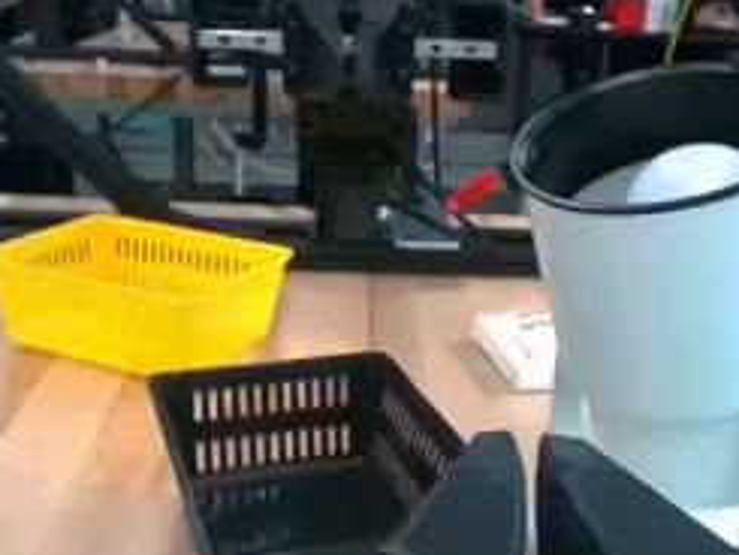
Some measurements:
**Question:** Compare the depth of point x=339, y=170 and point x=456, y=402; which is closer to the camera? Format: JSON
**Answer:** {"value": "point x=456, y=402"}

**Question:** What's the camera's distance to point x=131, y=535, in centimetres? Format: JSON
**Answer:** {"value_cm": 41.4}

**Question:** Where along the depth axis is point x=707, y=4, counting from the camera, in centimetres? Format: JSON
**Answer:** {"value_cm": 348.6}

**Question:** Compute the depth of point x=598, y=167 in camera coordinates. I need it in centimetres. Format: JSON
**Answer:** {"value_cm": 37.9}

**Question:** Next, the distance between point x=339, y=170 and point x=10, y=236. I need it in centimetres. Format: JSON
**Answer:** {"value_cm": 25.1}

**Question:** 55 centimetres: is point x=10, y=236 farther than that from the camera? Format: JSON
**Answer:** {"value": true}

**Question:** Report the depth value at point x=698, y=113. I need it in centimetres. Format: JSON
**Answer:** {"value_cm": 37.1}

